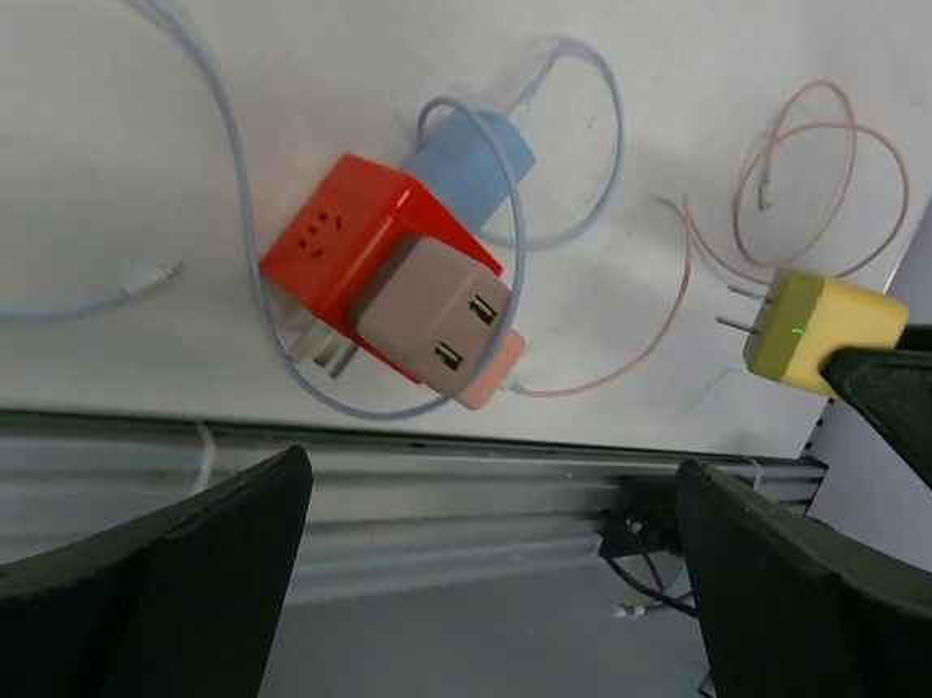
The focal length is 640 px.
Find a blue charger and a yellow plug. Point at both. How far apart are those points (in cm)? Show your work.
Blue charger: at (457, 164), depth ≈ 23.8 cm
Yellow plug: at (814, 315), depth ≈ 22.3 cm
Offset in the image plane ≈ 14.0 cm
Depth offset = 23.8 - 22.3 = 1.5 cm
Total distance = √(offset in the image plane² + depth offset²) = √(14.0² + 1.5²) = 14.1 cm
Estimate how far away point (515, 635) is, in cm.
47.6
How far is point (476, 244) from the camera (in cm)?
24.1
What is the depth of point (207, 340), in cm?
25.1
